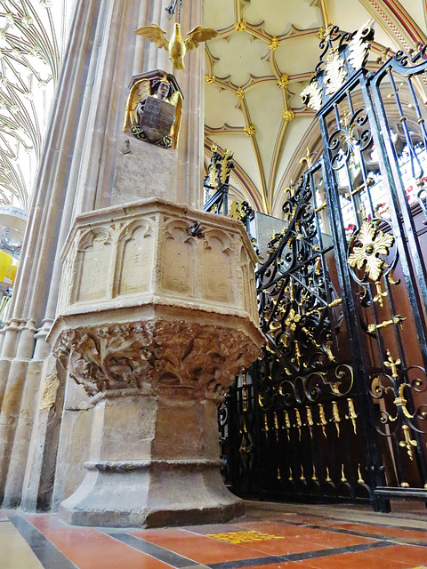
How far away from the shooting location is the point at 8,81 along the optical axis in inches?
623

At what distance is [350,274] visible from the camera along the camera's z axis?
9.58 ft

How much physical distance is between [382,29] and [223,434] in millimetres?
10484

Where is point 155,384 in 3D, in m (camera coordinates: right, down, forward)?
(-0.30, 0.52, 2.11)

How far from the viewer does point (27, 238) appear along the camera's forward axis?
3818 mm

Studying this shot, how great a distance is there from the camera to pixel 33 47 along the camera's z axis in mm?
14055

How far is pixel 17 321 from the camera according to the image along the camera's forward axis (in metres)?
3.29

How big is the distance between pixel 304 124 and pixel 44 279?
1207 centimetres

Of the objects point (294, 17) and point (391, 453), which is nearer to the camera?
point (391, 453)

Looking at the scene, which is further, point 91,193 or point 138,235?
point 91,193

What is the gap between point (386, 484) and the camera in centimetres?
238

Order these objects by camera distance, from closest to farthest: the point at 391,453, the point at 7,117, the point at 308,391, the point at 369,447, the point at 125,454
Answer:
the point at 125,454 → the point at 369,447 → the point at 308,391 → the point at 391,453 → the point at 7,117

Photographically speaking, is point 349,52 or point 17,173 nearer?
point 349,52

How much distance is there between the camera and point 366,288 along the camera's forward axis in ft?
8.91

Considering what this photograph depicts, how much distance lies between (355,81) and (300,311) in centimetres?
192

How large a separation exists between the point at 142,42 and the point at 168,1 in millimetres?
918

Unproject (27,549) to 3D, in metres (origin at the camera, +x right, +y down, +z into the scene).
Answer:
(-0.61, 0.87, 1.34)

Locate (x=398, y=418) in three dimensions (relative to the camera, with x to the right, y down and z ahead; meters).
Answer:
(1.05, 0.76, 2.30)

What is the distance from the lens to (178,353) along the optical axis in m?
2.06

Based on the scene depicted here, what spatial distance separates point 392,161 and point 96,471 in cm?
259

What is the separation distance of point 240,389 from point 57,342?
2.17m

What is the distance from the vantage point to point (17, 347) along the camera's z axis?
3180 millimetres

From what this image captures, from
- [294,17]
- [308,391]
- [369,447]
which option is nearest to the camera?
[369,447]
